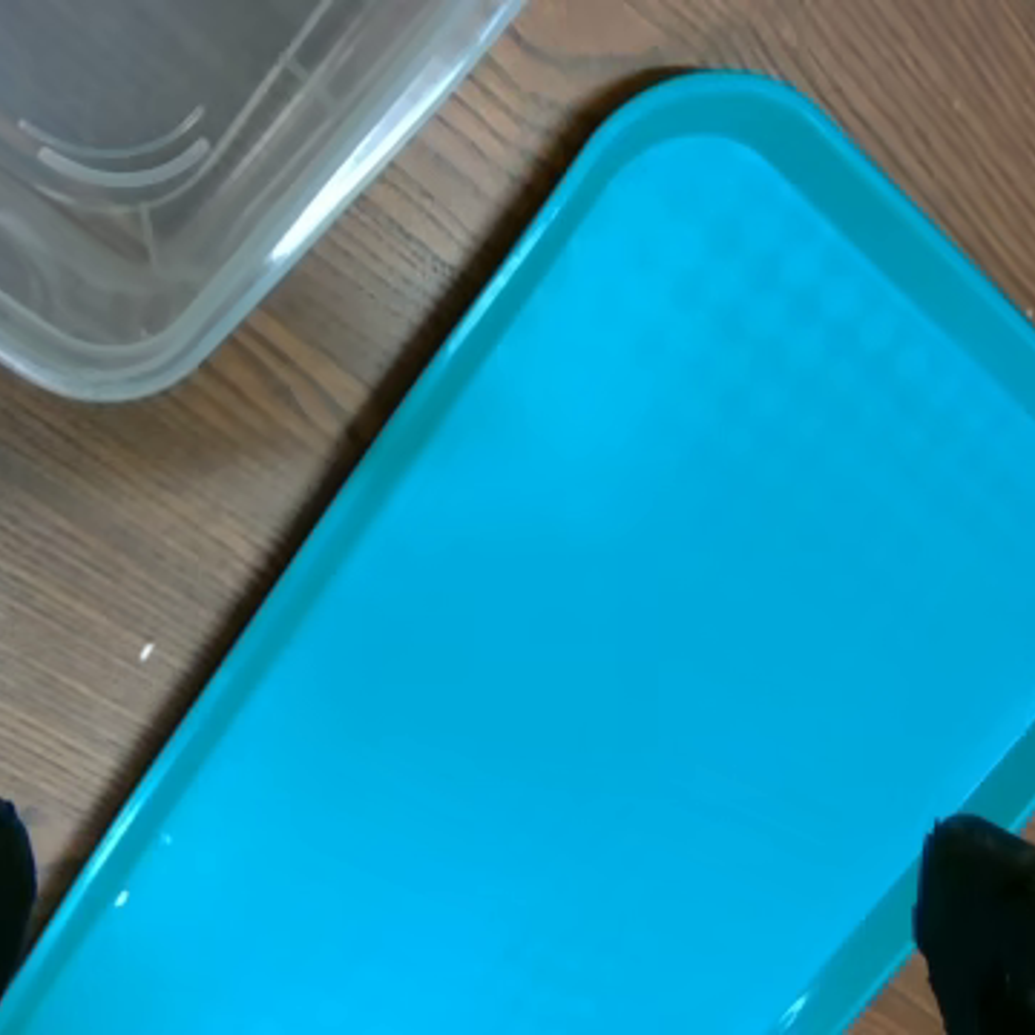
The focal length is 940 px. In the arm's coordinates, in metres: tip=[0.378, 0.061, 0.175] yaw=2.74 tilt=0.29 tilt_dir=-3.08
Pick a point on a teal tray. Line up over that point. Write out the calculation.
Teal tray: pixel (740, 590)
Going straight down, the gripper lands at: (305, 434)
Gap right in the picture ~ 0.141 m
Gap up in the picture ~ -0.059 m
Picture right, in the arm's axes = (cos(yaw), sin(yaw)) = (cos(2.74), sin(2.74)) = (-0.920, 0.391)
Picture up, in the arm's axes = (-sin(yaw), cos(yaw)) = (-0.391, -0.920)
Move = gap right * picture right + gap up * picture up = 0.141 * (-0.920, 0.391) + (-0.059) * (-0.391, -0.920) = (-0.107, 0.109) m
Target = tip + move = (0.378, 0.061) + (-0.107, 0.109) = (0.271, 0.170) m
Length of the move = sqrt((-0.107)**2 + 0.109**2) = 0.153 m
Lined up before the move (within 0.02 m)? 0.153 >= 0.02, so no
